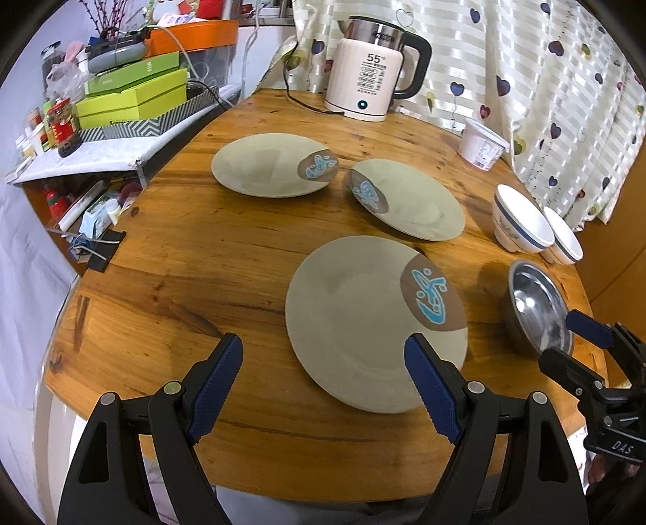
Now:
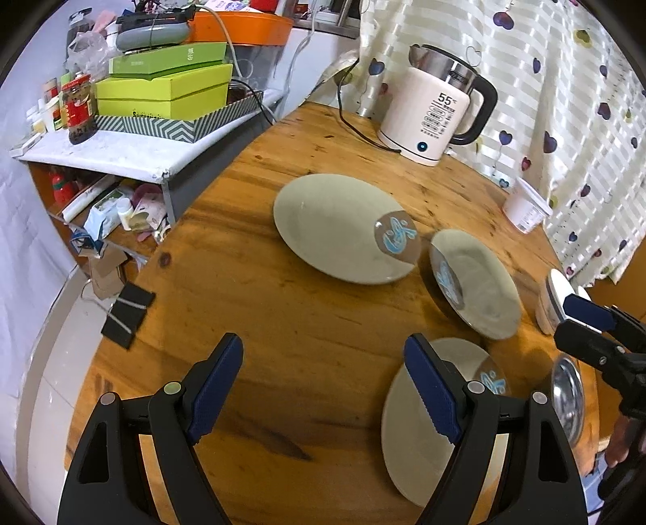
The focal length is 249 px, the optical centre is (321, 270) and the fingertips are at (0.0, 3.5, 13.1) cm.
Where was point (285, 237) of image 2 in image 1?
[220, 179]
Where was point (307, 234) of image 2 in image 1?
[238, 175]
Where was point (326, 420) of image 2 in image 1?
[241, 303]
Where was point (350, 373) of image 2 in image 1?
[265, 266]
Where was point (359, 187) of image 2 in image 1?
[288, 138]
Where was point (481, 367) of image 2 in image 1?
[411, 264]
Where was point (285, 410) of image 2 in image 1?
[206, 295]
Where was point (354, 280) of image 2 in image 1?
[268, 196]
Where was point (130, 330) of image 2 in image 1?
[106, 258]
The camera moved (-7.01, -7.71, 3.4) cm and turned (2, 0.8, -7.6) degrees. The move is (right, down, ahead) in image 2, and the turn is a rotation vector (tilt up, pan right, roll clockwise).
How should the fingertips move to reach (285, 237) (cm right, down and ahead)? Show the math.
In image 1: (220, 179)
Lens distortion: too large to triangulate
Depth by eye ≈ 20.1 cm
Right of the camera = (x - centre x) × depth / focal length = (285 - 321) × 20.1 / 249 = -2.9 cm
Down from the camera = (y - centre y) × depth / focal length = (237 - 270) × 20.1 / 249 = -2.7 cm
From the fingertips = (right, down, depth) - fingertips = (-2.9, -2.7, 20.1) - (0.0, 3.5, 13.1) = (-2.9, -6.2, 7.0) cm
Would the fingertips close on that exact spot? no
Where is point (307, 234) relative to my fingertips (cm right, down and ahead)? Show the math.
In image 1: (238, 175)
Lens distortion: too large to triangulate
Depth by eye ≈ 22.1 cm
Right of the camera = (x - centre x) × depth / focal length = (307 - 321) × 22.1 / 249 = -1.2 cm
Down from the camera = (y - centre y) × depth / focal length = (234 - 270) × 22.1 / 249 = -3.2 cm
From the fingertips = (right, down, depth) - fingertips = (-1.2, -3.2, 22.1) - (0.0, 3.5, 13.1) = (-1.2, -6.7, 9.0) cm
Would the fingertips close on that exact spot? no
